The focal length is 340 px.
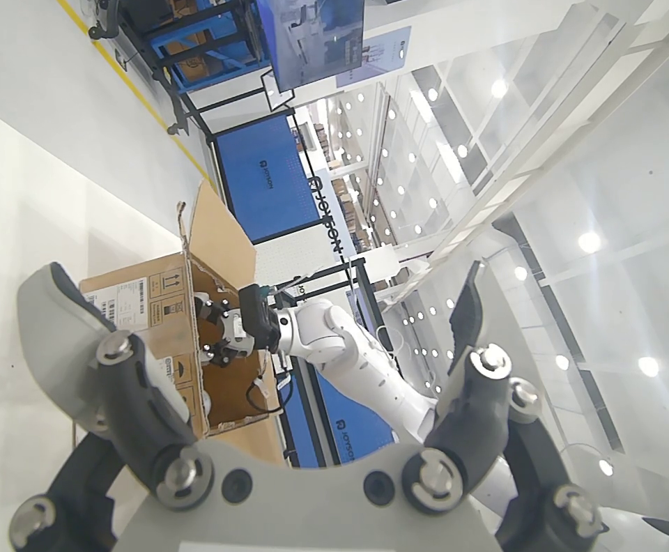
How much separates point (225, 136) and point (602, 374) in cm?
849.7

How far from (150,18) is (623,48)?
232.39 inches

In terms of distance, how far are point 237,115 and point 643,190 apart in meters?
6.304

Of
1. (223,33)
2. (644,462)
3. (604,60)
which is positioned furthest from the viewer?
(644,462)

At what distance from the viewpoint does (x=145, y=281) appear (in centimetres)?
42.8

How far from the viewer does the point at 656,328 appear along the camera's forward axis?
5816mm

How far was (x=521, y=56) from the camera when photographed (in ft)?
16.432

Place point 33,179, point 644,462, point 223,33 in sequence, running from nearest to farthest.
1. point 33,179
2. point 223,33
3. point 644,462

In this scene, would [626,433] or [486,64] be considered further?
[626,433]

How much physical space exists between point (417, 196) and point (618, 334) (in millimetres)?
4628

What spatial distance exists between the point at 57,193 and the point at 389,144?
6.729m

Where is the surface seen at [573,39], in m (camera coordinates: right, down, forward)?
(3.641, -3.557, 4.780)

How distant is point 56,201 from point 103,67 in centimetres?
214.2

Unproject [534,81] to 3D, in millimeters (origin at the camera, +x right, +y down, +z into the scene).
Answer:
(3296, -3191, 5334)

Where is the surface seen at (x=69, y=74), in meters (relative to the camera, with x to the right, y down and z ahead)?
(-1.361, -1.033, 1.489)

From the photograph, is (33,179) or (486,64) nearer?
(33,179)

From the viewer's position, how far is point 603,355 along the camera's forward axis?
701.8cm

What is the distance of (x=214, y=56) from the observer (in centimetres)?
293.1

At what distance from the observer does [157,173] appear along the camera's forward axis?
7.395 ft

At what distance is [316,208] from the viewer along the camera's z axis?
371.6 centimetres

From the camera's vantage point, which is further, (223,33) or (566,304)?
(566,304)

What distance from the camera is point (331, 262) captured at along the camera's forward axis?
3.597 metres

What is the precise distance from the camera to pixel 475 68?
5.475 meters
